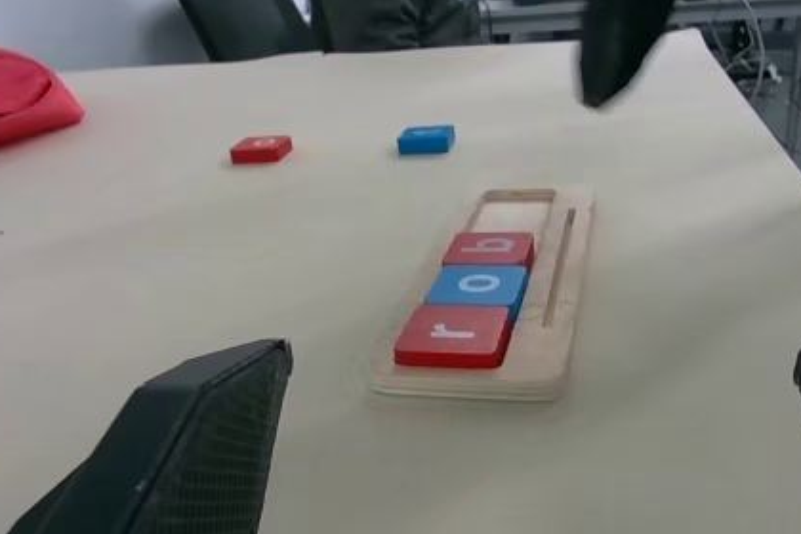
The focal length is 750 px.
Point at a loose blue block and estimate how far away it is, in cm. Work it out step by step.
Pixel: (424, 140)
Edge pixels: (397, 140), (454, 140)
Size in pixels = 454 - 397 = 57 px
Physical size ≈ 3.3 cm
Depth = focal length · physical size / size in pixels = 750 · 3.3 / 57 = 43.4 cm
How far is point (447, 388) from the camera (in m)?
0.20
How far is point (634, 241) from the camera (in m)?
0.29
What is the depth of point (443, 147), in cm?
41.5
